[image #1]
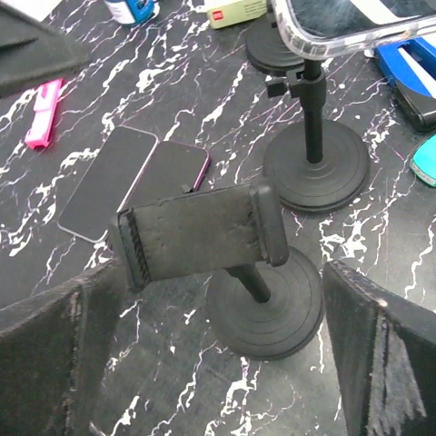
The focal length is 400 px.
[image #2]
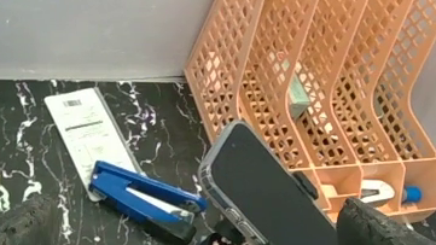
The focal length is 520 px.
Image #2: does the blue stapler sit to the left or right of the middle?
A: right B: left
B
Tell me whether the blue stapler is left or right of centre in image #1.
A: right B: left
A
